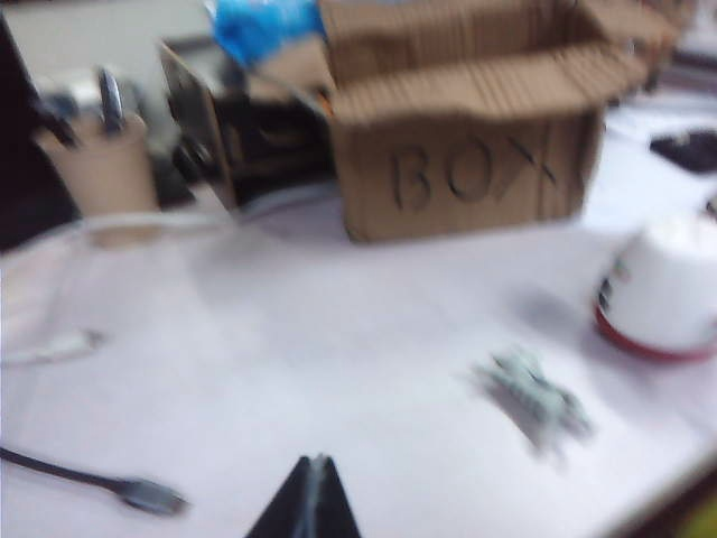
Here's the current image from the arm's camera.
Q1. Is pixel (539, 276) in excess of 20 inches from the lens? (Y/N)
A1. N

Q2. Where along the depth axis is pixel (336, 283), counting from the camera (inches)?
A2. Around 14.0 inches

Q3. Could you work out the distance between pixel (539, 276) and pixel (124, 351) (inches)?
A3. Around 10.7 inches

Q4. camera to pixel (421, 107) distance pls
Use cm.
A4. Around 27.5 centimeters

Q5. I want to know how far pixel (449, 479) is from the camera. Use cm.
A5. Around 22.8 centimeters

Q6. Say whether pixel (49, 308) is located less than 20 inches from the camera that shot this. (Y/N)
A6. Y

